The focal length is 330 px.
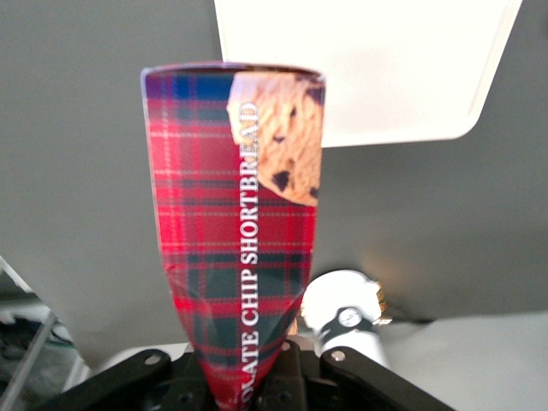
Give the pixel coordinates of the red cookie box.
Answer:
[235,223]

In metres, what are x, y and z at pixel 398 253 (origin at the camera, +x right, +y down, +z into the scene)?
(0.256, 0.090, 0.696)

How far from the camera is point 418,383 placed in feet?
2.437

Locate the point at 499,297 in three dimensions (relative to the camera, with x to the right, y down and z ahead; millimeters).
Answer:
(556, 218, 821)

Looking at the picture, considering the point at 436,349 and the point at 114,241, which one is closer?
the point at 114,241

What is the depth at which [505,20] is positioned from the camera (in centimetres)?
42.7

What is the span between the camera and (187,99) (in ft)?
0.227

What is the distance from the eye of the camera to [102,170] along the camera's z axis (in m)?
0.537

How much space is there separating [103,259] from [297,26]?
0.551 m

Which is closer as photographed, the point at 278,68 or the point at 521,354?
the point at 278,68

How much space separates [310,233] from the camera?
8.2cm

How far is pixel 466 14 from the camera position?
421 mm

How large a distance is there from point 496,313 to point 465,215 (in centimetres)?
40.4

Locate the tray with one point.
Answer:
(385, 69)

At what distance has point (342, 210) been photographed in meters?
0.615

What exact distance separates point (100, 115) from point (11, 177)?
20.0cm

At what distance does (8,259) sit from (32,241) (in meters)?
0.076

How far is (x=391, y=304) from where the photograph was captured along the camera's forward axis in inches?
31.91

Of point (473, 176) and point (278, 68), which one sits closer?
point (278, 68)
